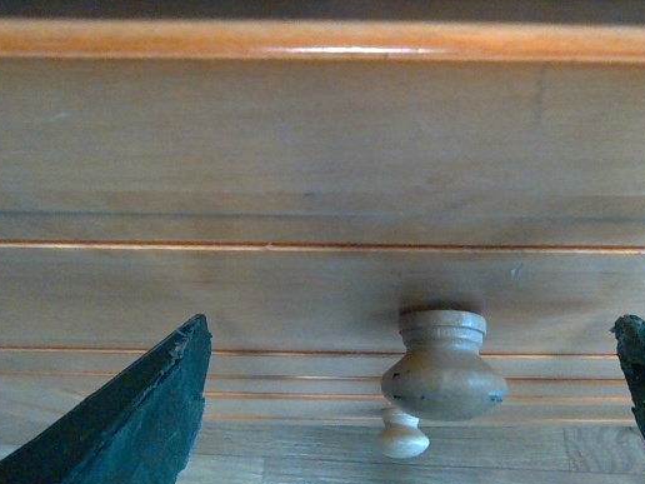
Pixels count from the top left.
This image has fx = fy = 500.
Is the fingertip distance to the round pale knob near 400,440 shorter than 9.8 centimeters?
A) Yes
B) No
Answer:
B
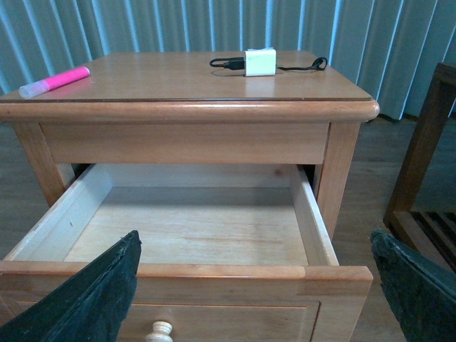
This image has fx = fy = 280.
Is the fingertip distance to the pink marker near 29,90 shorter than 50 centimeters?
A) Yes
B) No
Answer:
A
